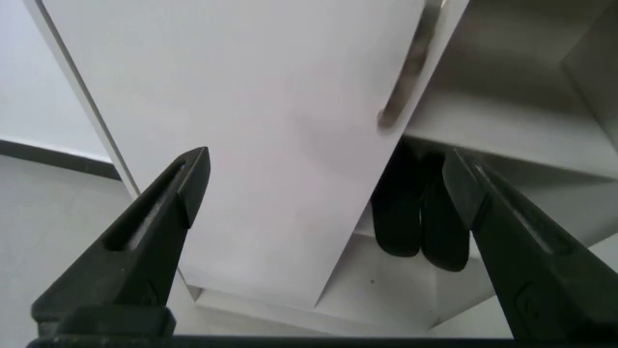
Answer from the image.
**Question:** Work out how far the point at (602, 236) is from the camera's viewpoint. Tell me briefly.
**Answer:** Around 14.3 inches.

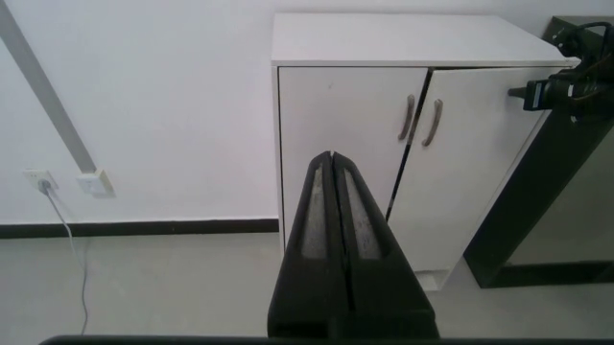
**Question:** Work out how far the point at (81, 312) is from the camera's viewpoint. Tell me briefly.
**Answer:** Around 43.5 inches.

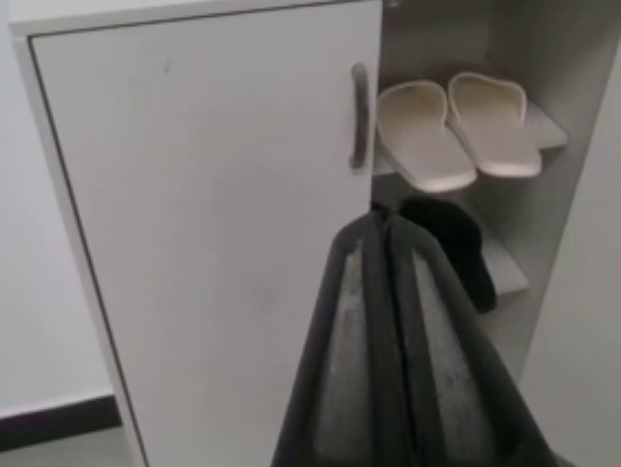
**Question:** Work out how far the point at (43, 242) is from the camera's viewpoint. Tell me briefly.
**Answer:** Around 40.9 inches.

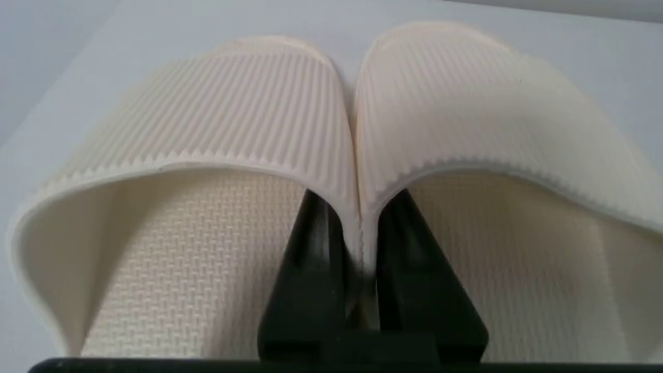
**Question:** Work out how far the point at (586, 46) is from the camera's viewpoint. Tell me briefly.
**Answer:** Around 8.2 inches.

